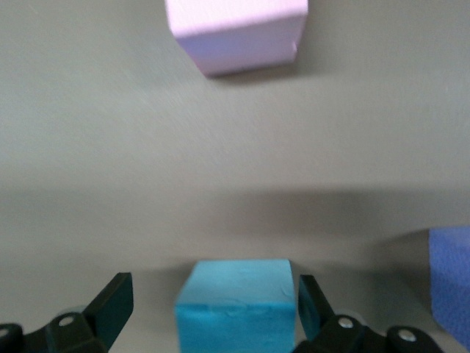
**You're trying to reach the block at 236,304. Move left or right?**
Right, judging by the image.

